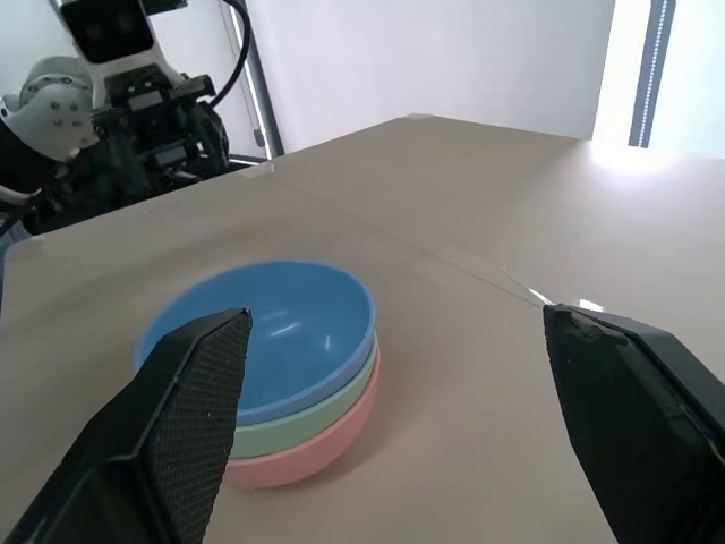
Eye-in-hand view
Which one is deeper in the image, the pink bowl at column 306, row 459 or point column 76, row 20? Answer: point column 76, row 20
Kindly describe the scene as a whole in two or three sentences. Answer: Three nested bowls, with a blue one on top, a pale green one in the middle and a pink one at the bottom, rest on an otherwise largely empty beige table. The black fingers of a gripper enter from the lower left and lower right, and part of a white and black robotic arm is visible at the upper left. Pale walls stand behind the table, and bright light reflects off its surface at the upper right.
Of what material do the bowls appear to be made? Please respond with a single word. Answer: Plastic
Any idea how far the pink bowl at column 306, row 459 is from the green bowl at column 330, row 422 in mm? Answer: 23
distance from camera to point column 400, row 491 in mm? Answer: 246
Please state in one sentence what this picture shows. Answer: The picture shows a stack of blue, green and pink bowls on a beige tabletop, seen between the two black fingers of a gripper.
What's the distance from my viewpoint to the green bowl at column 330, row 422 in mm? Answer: 216
